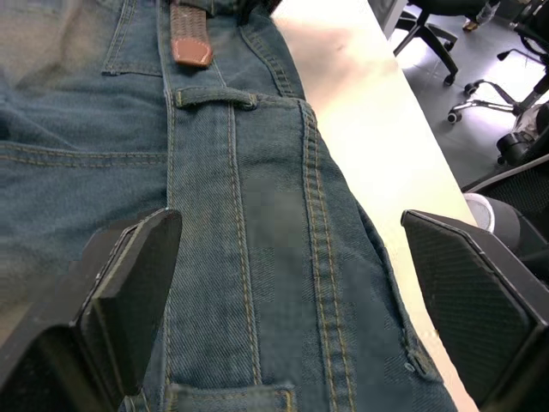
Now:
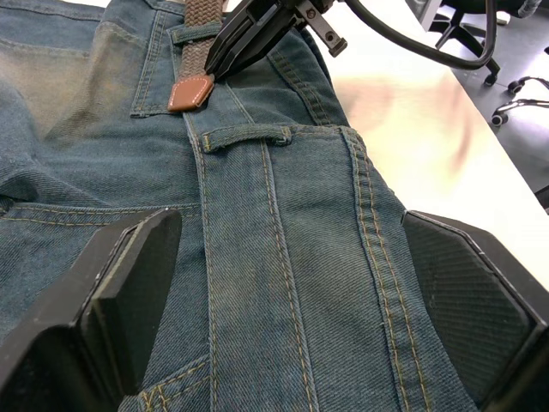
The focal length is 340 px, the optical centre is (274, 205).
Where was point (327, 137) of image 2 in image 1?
[286, 107]
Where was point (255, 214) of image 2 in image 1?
[216, 164]
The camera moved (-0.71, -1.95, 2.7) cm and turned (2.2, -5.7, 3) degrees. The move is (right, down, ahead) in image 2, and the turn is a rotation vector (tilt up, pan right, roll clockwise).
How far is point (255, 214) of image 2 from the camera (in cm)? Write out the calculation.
In image 1: (216, 164)
Lens distortion: small
With the camera's turn undone = (216, 164) rotated by (-2.2, 5.7, -3) degrees = (249, 180)
Shift in y = 180 − 214 = -34 px
Pixels from centre = 180 − 205 = -25 px
Depth = (focal length × move down − pixels from centre × move ahead) ÷ shift = (340 × (-1.95) − (-25) × 2.7) ÷ (-34) = (-663 − (-67.5)) ÷ (-34) = -595.5 ÷ (-34) = 17.5 cm
